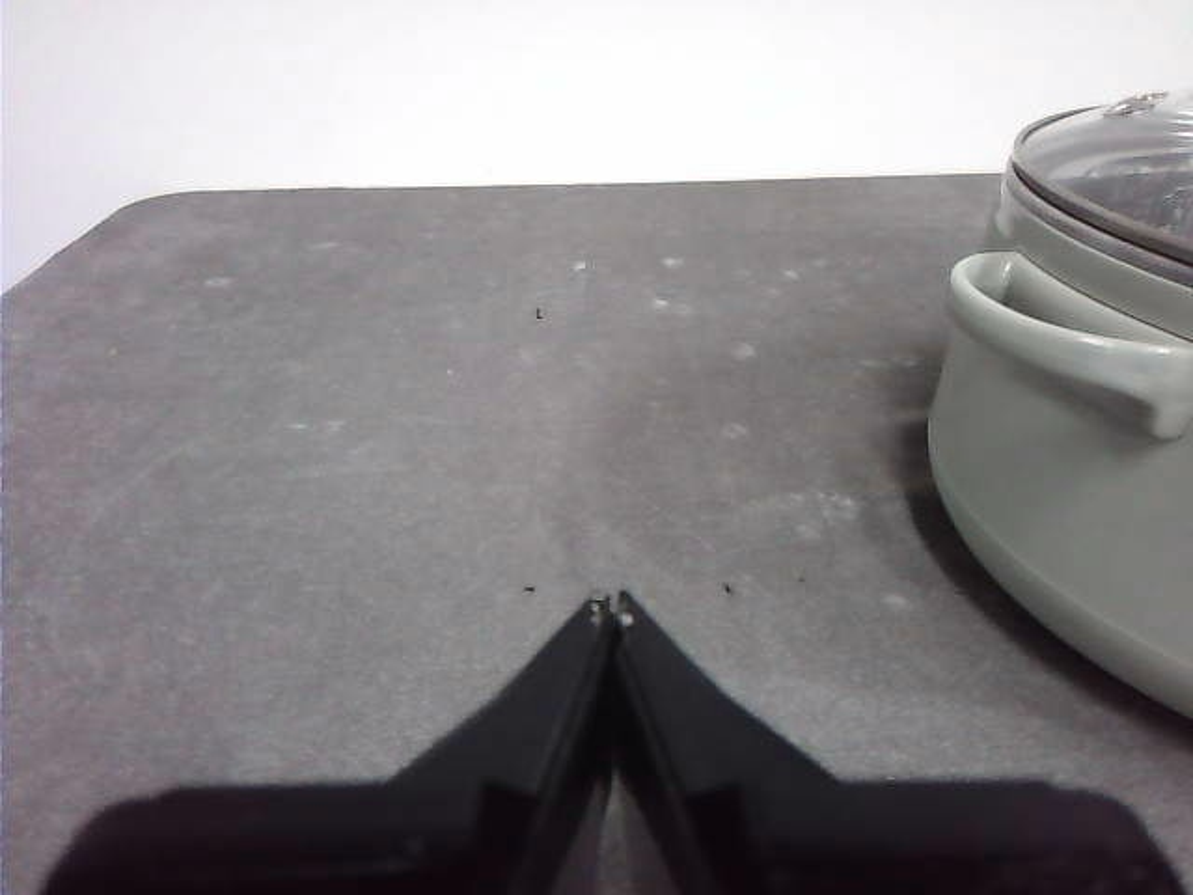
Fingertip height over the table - 11.7 cm
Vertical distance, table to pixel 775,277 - 0.0 cm
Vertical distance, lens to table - 21.1 cm
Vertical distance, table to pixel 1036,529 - 5.1 cm
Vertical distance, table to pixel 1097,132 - 13.7 cm
